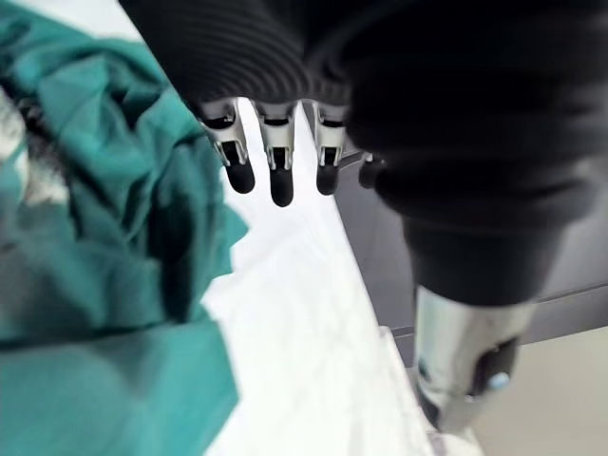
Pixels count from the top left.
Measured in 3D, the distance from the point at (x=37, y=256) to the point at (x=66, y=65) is 0.099 m.
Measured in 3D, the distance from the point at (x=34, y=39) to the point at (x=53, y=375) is 0.149 m.
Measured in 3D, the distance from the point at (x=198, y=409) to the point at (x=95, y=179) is 0.130 m.
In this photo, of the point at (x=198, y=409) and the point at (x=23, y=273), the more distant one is the point at (x=198, y=409).
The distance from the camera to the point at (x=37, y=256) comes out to 0.113 m.
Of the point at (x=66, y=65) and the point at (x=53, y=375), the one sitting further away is the point at (x=66, y=65).
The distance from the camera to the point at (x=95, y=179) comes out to 0.140 m.
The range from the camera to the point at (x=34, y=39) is 0.131 m.
